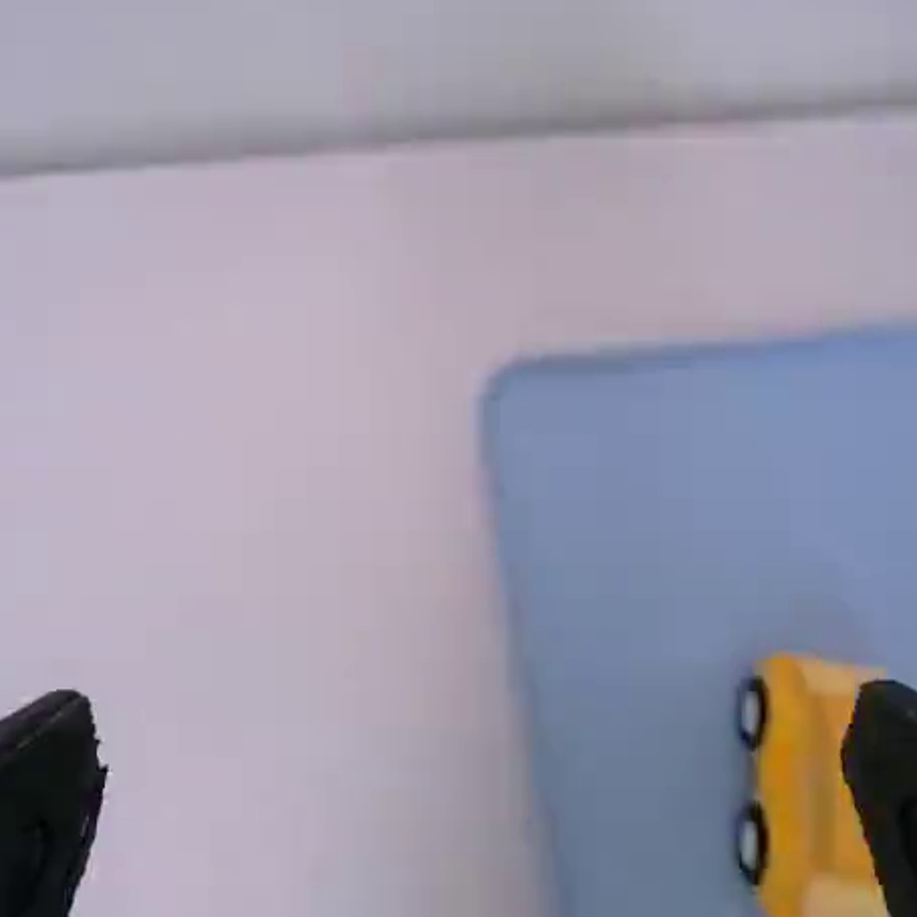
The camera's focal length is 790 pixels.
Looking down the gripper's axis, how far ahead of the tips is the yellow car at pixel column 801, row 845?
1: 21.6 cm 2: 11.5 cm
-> 2
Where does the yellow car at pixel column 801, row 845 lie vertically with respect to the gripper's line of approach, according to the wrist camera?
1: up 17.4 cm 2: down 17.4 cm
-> 2
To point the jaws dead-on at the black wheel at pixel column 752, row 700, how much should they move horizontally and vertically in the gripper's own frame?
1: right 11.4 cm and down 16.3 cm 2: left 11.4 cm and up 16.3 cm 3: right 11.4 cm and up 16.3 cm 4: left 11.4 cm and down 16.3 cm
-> 1
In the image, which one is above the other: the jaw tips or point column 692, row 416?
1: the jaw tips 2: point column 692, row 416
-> 2
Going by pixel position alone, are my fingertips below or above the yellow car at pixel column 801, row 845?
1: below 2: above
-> 2
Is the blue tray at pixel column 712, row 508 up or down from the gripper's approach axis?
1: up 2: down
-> 2
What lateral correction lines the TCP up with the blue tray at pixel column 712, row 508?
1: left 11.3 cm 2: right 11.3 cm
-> 2
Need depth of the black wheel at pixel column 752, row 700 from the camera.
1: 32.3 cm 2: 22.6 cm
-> 1
